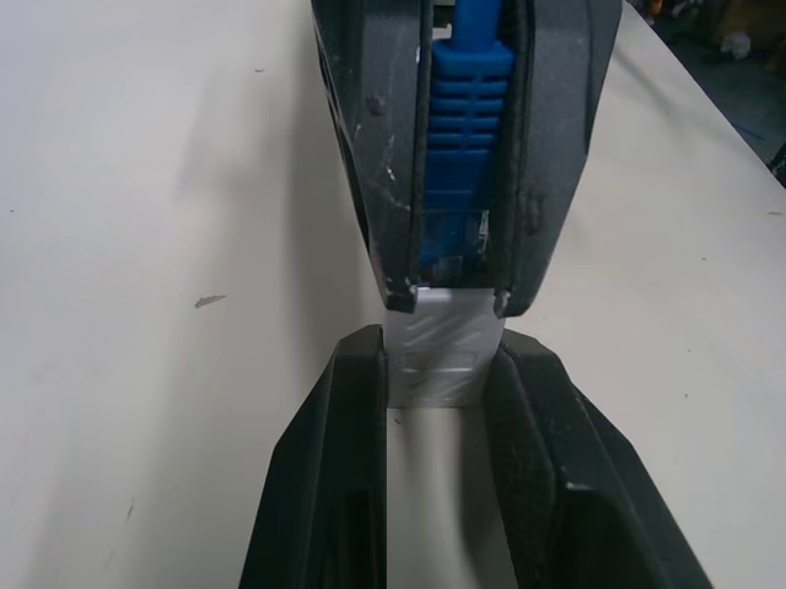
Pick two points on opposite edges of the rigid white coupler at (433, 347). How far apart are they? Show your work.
True span ≈ 1.9 cm
Endpoints: (385, 347), (496, 347)
Span in the image = 496 - 385 = 111 px
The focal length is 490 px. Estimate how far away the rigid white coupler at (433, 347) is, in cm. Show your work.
Distance from the camera = focal length · true span / span in the image = 490 · 1.9 / 111 = 8.4 cm
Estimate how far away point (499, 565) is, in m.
0.080
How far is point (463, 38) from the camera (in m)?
0.061
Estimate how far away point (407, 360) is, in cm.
8.5
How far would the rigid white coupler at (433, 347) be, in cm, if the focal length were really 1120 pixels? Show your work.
Distance from the camera = focal length · true span / span in the image = 1120 · 1.9 / 111 = 19.2 cm
